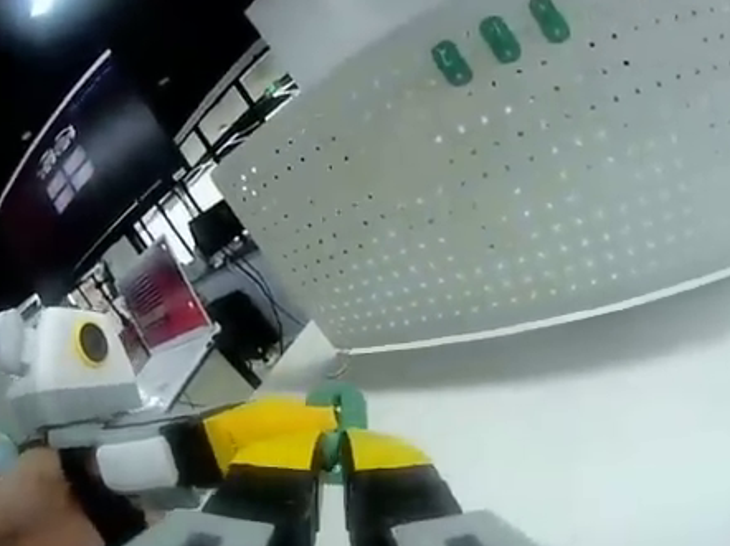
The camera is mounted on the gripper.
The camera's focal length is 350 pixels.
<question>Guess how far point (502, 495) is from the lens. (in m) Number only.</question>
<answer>0.245</answer>
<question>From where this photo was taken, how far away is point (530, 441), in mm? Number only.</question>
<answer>278</answer>
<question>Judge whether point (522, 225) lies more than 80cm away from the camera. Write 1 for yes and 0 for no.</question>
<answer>0</answer>
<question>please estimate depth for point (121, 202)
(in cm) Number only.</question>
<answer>58.0</answer>
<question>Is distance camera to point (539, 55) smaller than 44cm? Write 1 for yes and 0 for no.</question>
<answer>1</answer>
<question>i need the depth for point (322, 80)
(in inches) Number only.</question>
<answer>12.7</answer>
